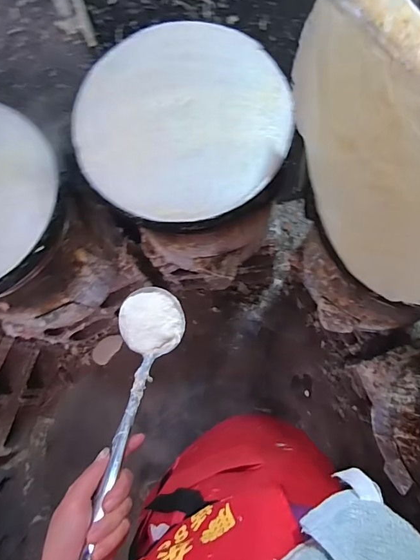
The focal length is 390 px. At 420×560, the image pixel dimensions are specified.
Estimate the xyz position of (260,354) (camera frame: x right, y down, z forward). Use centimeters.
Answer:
(20.6, 29.8, 152.2)

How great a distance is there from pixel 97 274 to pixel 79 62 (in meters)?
0.466

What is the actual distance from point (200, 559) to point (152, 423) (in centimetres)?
118.6

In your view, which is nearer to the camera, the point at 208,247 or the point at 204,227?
the point at 204,227

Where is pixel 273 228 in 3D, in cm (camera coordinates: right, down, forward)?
(18.3, -14.5, 109.8)

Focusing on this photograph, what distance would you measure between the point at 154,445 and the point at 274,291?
75.2cm

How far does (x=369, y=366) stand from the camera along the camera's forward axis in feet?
3.221

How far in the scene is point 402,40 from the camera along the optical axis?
224mm

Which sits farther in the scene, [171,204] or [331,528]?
[171,204]

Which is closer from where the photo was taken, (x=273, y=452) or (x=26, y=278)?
(x=273, y=452)

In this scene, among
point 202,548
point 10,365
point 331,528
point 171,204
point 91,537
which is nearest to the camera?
point 331,528

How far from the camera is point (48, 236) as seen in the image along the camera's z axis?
720 millimetres

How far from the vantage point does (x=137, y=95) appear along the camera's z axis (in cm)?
73.7

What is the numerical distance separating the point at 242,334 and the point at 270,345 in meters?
0.119

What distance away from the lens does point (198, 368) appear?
1550 mm

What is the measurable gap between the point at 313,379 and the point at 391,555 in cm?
132.7

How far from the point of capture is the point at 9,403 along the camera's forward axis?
133.3 cm

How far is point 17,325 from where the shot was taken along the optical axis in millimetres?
1098

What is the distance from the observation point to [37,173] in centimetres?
74.3

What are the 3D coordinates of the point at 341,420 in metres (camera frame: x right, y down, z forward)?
(0.511, 0.545, 1.440)

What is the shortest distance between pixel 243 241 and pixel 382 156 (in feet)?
1.524

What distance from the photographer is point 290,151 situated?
690 mm

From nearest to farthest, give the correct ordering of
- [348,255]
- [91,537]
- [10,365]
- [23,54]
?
[91,537] → [348,255] → [23,54] → [10,365]
